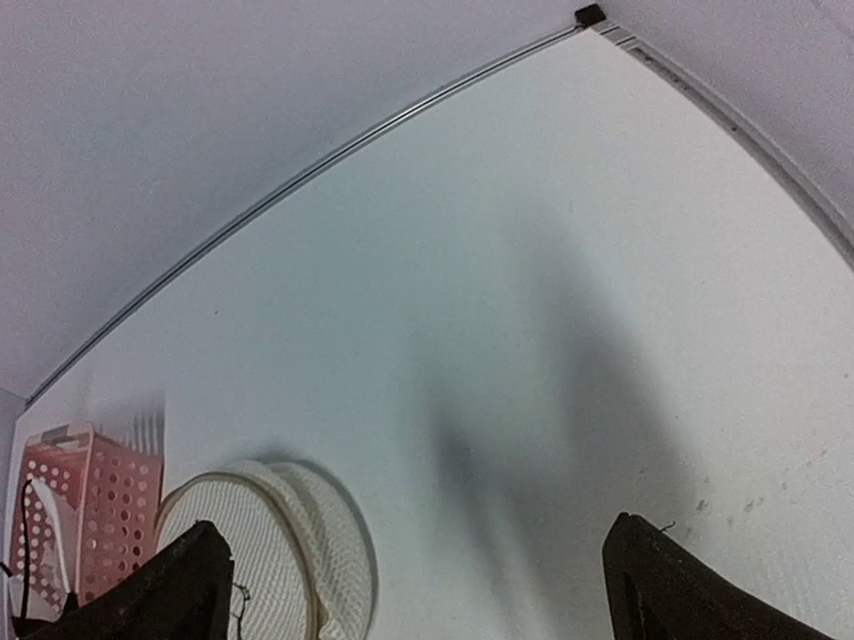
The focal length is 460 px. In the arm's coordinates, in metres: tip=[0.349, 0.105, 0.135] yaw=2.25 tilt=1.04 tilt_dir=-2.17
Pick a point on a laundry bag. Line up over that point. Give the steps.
Laundry bag: pixel (262, 547)
Where the gripper would land: (549, 548)
Offset right in the image ≈ -0.160 m
Offset up in the image ≈ 0.001 m
Image right, in the arm's axes = (cos(yaw), sin(yaw)) = (cos(2.25), sin(2.25)) = (-0.628, 0.778)
Image up, in the arm's axes = (-sin(yaw), cos(yaw)) = (-0.778, -0.628)
Move = offset right × image right + offset up × image up = -0.160 × (-0.628, 0.778) + 0.001 × (-0.778, -0.628) = (0.100, -0.125) m
Target = tip + move = (0.349, 0.105) + (0.100, -0.125) = (0.449, -0.020) m
Distance to move = √(0.100² + (-0.125)²) = 0.160 m
Lined up before the move (within 0.02 m)? 0.160 ≥ 0.02, so no
